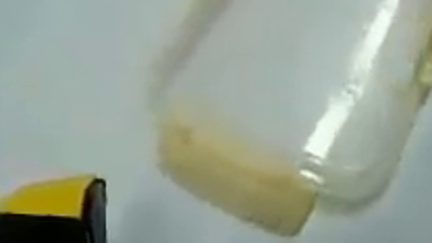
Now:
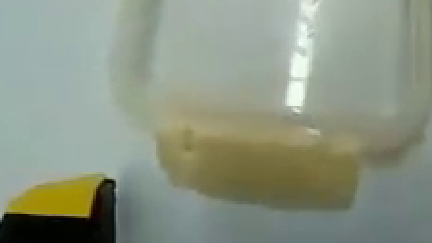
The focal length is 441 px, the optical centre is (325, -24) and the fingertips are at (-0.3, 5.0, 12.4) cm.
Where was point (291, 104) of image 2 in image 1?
[277, 138]
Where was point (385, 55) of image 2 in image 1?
[366, 123]
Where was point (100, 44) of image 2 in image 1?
[148, 44]
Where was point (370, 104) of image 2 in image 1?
[339, 157]
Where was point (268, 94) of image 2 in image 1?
[264, 125]
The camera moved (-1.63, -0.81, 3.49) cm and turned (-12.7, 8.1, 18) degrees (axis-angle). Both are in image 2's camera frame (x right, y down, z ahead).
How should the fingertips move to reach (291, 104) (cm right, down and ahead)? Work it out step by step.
Same point in image 1: (277, 138)
Lens distortion: too large to triangulate
Estimated depth ~ 14.0 cm
Right of the camera = (x - centre x) * depth / focal length = (291 - 325) * 14.0 / 441 = -1.1 cm
Down from the camera = (y - centre y) * depth / focal length = (104 - (-24)) * 14.0 / 441 = 4.1 cm
From the fingertips = (right, down, depth) - fingertips = (-1.1, 4.1, 14.0) - (-0.3, 5.0, 12.4) = (-0.8, -0.9, 1.6) cm
Would the fingertips close on that exact spot? no
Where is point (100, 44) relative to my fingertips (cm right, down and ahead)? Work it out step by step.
Same point in image 1: (148, 44)
Lens distortion: large, but it mostly cancels out here
Without the rotation = (148, 44) rotated by (12.7, -8.1, -18) degrees = (93, 12)
Disparity in y = 12 - 44 = -32 px
Pixels from centre = 12 - (-24) = 36 px
Depth = (focal length * move down - pixels from centre * move ahead) / disparity = (441 * (-0.81) - 36 * 3.49) / (-32) = (-357.21 - 125.64) / (-32) = -482.85 / (-32) = 15.1 cm
Right of the camera ~ -8.6 cm
Down from the camera ~ 2.6 cm
From the fingertips = (right, down, depth) - fingertips = (-8.6, 2.6, 15.1) - (-0.3, 5.0, 12.4) = (-8.3, -2.4, 2.7) cm
Would the fingertips close on that exact spot? no
